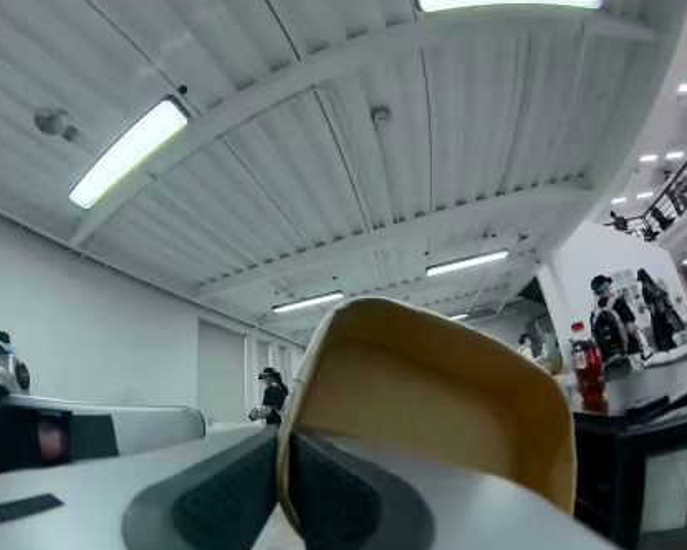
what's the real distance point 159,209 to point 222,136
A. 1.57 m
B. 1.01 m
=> B
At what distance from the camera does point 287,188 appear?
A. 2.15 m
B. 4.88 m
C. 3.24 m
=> A
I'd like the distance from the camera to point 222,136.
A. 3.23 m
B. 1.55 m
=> B
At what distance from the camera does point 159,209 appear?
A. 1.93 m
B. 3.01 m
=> A
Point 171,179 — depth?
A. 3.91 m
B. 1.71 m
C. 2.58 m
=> B
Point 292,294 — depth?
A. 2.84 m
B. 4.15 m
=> B
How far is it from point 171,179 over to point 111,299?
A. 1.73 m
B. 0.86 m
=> A
